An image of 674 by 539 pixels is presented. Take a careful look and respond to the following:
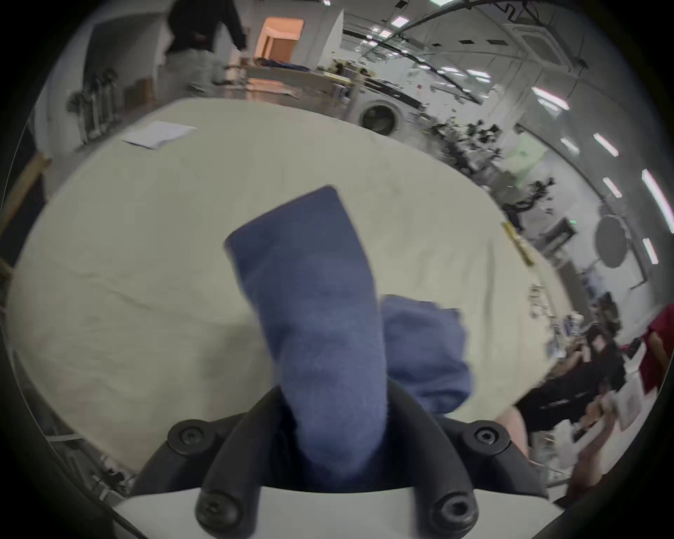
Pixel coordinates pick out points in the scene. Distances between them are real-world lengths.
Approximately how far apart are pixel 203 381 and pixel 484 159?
19.236 ft

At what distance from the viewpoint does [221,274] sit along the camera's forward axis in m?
0.208

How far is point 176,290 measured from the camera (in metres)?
0.175

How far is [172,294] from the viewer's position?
171 mm

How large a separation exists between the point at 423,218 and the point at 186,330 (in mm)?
513

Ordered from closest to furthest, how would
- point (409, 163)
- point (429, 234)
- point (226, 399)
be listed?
point (226, 399) < point (429, 234) < point (409, 163)

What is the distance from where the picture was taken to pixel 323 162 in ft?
1.387

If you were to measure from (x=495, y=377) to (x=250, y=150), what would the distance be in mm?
720

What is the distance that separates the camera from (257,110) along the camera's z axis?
50.9 cm

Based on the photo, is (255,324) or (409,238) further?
(409,238)

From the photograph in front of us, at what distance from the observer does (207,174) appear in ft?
0.903

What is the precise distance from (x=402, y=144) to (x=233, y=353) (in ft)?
3.552

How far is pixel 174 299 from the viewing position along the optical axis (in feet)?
0.555

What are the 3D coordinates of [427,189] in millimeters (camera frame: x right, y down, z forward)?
(297, -268, 586)

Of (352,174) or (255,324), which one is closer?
(255,324)

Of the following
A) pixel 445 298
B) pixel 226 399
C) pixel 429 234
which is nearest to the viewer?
pixel 226 399

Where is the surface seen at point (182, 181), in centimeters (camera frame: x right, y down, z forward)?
(-26.1, -14.8, 24.6)

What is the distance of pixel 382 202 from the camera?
41.8 cm

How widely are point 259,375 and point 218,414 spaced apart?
6.0 centimetres

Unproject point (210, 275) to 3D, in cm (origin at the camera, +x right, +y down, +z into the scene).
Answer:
(-14.8, 0.7, 20.1)

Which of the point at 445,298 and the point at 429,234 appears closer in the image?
the point at 445,298

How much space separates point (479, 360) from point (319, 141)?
2.180ft

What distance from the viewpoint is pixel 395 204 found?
0.439 m
